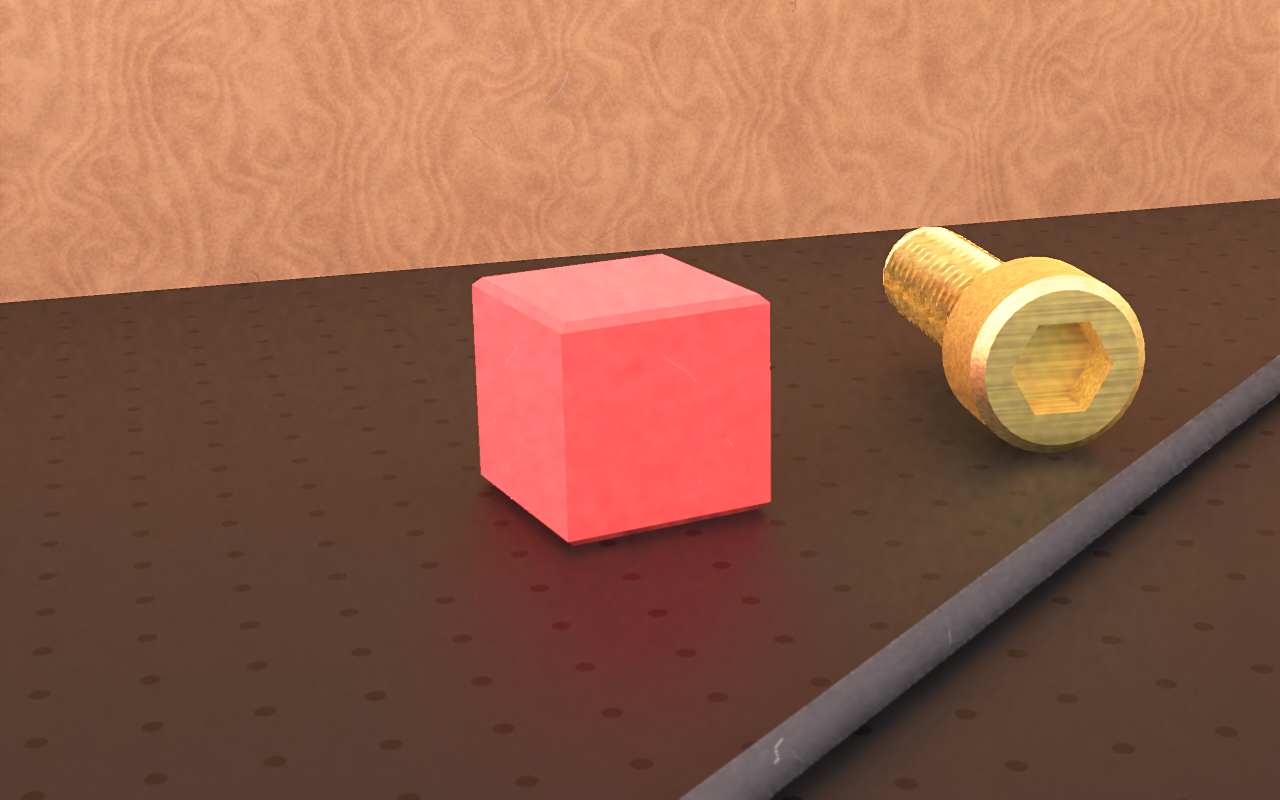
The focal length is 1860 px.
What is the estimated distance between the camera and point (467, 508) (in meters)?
0.30

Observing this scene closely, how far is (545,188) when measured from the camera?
1.516 ft

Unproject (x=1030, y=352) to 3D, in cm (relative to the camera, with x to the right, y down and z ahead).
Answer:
(6.7, -0.8, 31.8)

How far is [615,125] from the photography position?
46.2cm

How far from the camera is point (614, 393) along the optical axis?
0.28 metres

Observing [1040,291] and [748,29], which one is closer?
[1040,291]

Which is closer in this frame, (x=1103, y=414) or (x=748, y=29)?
(x=1103, y=414)

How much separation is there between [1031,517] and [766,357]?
0.05 meters

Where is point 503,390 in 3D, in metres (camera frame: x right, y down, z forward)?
(-0.022, -0.002, 0.294)

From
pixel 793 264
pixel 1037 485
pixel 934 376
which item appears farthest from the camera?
pixel 793 264

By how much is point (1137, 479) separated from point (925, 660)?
73mm

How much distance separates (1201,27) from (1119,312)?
0.22 meters

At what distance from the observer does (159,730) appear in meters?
0.23

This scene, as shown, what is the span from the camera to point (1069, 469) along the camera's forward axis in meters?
0.31

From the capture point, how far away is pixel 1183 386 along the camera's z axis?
0.35 meters

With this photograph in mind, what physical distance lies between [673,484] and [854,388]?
81mm

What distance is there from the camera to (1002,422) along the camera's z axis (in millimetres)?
312

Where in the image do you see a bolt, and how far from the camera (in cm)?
(1020,338), 30.8 cm
